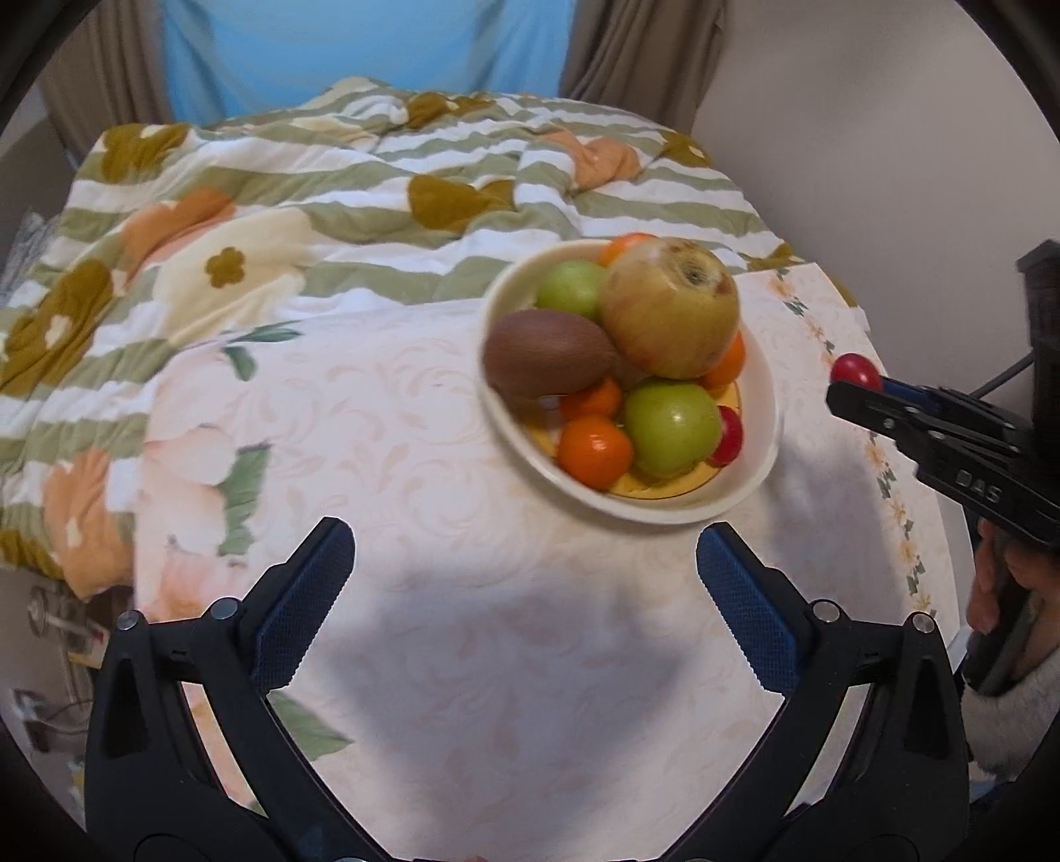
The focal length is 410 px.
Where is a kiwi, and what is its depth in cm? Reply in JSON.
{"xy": [546, 354], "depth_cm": 18.2}
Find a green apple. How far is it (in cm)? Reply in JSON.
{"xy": [673, 428], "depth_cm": 18.9}
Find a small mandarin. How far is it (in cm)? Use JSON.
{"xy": [592, 451], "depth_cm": 18.9}
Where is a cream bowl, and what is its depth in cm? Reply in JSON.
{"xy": [761, 424], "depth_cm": 23.4}
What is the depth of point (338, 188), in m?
0.565
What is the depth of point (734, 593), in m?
0.085
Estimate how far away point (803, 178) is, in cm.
74.6
